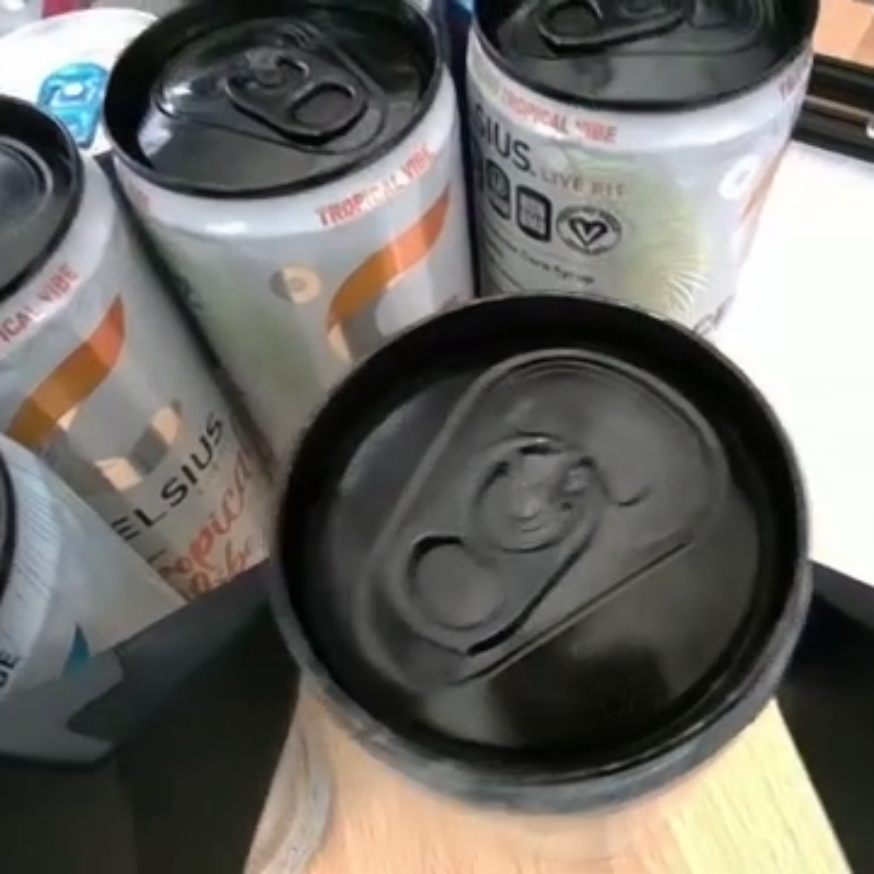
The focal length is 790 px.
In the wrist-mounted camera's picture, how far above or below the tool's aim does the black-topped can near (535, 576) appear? 1.3 centimeters up relative to the gripper axis.
